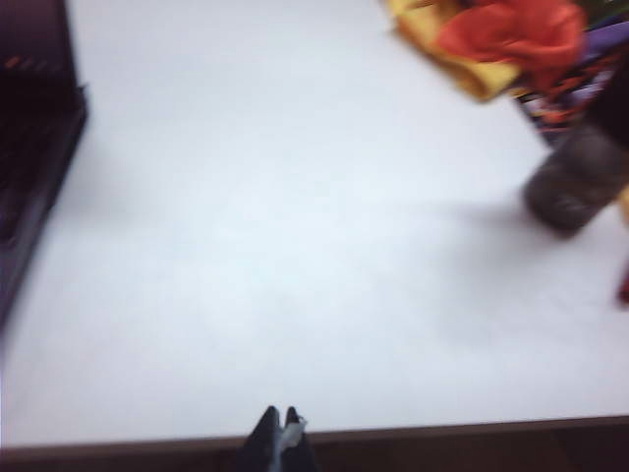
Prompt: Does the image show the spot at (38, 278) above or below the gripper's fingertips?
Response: above

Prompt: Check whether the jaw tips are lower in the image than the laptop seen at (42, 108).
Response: yes

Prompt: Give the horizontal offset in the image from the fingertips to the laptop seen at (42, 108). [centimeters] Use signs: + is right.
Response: -21.2

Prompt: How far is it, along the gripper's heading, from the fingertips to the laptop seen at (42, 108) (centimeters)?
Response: 28.0

